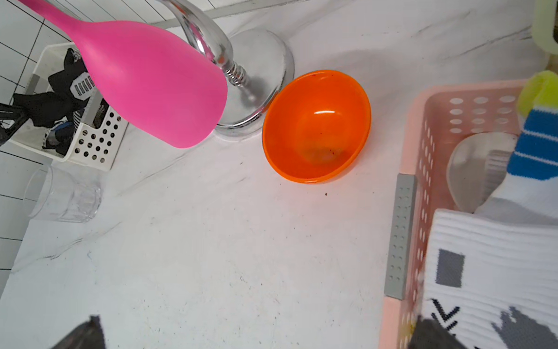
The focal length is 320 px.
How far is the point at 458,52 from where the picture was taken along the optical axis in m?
0.33

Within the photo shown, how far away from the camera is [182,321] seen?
388 millimetres

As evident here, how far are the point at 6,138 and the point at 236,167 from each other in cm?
36.0

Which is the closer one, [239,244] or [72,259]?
[239,244]

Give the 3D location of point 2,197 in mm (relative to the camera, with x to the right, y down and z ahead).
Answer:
(-596, 46, 632)

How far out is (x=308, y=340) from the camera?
31.6 cm

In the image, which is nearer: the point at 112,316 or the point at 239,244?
the point at 239,244

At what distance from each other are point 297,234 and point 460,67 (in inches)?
8.94

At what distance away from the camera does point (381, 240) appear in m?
0.31

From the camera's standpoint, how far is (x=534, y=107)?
194mm

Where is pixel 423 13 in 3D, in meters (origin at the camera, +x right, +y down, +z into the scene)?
(0.158, -0.167, 0.354)

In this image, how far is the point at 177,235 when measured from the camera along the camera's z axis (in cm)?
42.9

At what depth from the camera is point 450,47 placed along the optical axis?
13.04 inches

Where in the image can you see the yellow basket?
(543, 10)

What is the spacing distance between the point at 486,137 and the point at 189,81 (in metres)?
0.24

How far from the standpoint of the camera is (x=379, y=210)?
1.048 ft

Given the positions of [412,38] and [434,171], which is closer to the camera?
[434,171]

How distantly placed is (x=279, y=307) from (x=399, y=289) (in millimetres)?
157

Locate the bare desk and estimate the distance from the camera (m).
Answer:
(231, 244), 0.386 m

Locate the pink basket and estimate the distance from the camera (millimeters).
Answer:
(392, 342), 211 millimeters
